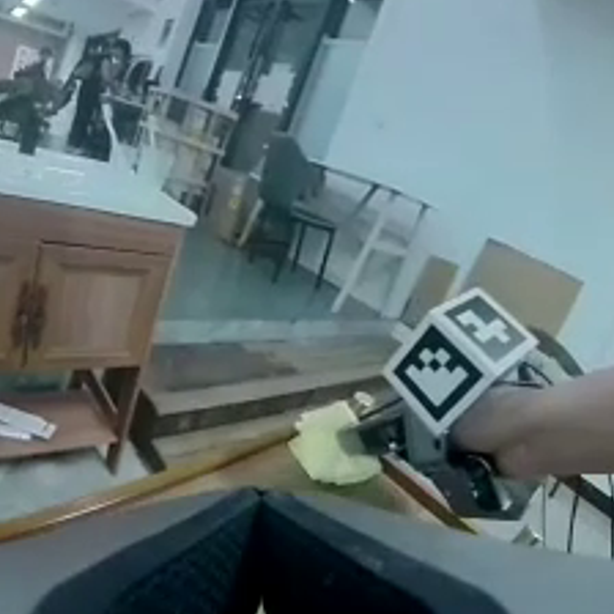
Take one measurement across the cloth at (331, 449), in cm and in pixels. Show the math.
Actual size ≈ 8.3 cm
Edge pixels: (313, 408), (347, 486)
Apparent size = √((347 - 313)² + (486 - 408)²) = 85 px
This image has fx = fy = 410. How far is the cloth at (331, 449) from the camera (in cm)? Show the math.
Distance from the camera = focal length · actual size / apparent size = 410 · 8.3 / 85 = 40.0 cm
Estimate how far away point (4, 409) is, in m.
0.950
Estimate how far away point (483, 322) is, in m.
0.273
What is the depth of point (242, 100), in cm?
428.4
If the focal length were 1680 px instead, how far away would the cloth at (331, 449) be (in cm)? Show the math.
Distance from the camera = focal length · actual size / apparent size = 1680 · 8.3 / 85 = 164.0 cm
